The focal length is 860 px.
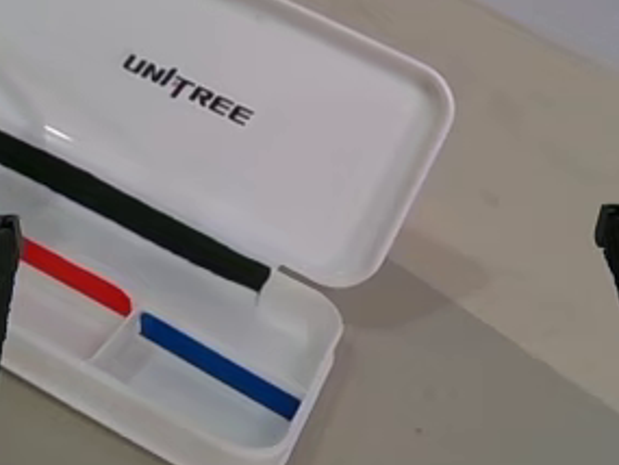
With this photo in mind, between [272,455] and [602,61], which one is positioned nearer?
[272,455]

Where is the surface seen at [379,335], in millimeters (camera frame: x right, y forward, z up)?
(26, 338, -40)

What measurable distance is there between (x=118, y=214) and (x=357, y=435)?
0.12m

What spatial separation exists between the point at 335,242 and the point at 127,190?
0.269ft

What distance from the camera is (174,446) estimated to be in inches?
9.90

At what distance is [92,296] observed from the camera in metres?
0.29

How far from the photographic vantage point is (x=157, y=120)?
326 millimetres

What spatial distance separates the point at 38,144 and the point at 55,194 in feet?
0.07

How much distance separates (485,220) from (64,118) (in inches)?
8.74

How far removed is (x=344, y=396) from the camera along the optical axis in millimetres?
305

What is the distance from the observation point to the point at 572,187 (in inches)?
20.10

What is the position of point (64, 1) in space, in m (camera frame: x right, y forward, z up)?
(-0.096, 0.324, 0.090)

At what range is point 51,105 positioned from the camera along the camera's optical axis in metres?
0.33

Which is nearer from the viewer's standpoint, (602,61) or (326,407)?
(326,407)

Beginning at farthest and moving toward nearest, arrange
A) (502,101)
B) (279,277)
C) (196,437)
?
(502,101)
(279,277)
(196,437)

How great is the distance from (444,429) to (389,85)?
0.407ft

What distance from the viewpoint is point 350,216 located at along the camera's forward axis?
32.2cm

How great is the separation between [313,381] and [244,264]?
0.05 meters

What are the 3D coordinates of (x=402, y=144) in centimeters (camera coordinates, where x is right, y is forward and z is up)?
(3.4, 31.7, 3.2)

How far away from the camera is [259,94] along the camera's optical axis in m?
0.32

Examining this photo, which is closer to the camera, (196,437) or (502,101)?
(196,437)

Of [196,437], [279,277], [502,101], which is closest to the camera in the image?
[196,437]

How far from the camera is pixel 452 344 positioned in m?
0.35
